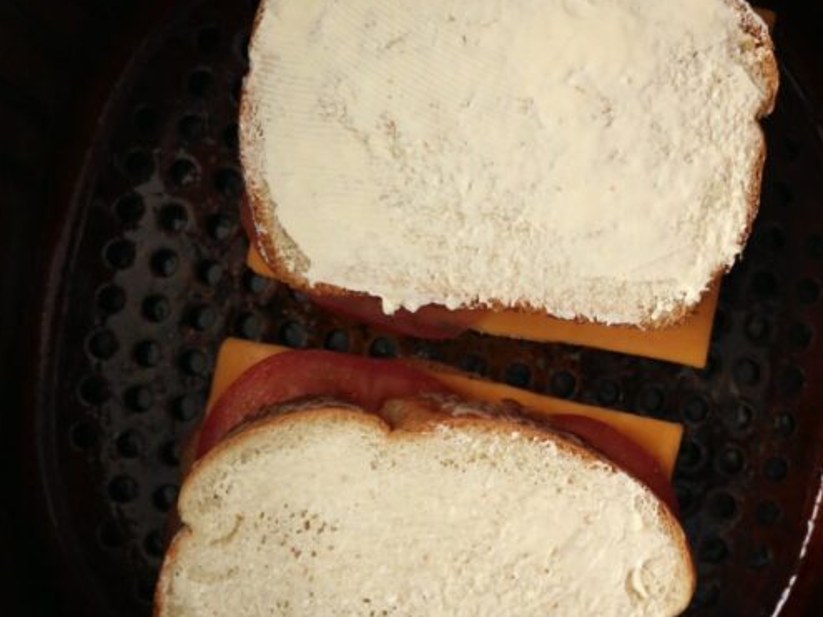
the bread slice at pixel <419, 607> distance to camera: 44.6 cm.
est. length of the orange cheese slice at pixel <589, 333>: 10.6 cm.
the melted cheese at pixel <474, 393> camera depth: 46.2 cm.
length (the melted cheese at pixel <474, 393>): 10.5 cm.
